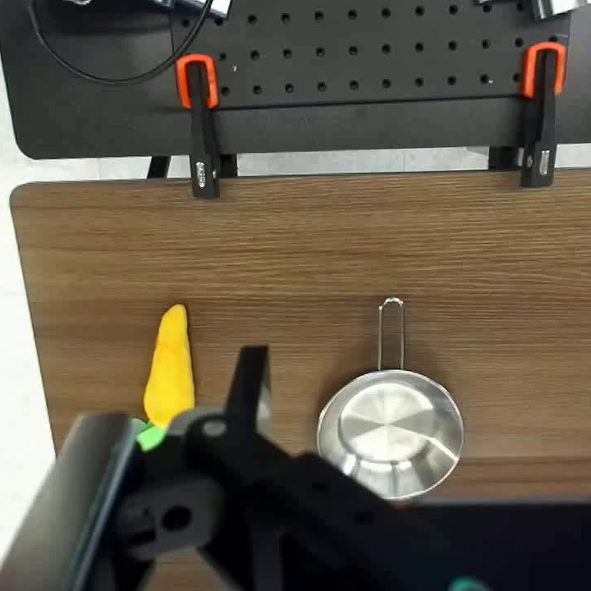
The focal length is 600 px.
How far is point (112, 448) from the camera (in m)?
0.104
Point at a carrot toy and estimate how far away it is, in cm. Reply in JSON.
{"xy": [170, 374], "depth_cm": 51.9}
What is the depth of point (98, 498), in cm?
9.3
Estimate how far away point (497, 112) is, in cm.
48.8
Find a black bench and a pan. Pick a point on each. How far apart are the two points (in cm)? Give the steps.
Black bench: pixel (373, 123), depth ≈ 49.3 cm
Pan: pixel (391, 430), depth ≈ 58.4 cm
Gap across the image ≈ 27.2 cm
Depth gap = 58.4 − 49.3 = 9.1 cm
Total distance = √(gap across the image² + depth gap²) = √(27.2² + 9.1²) = 28.7 cm
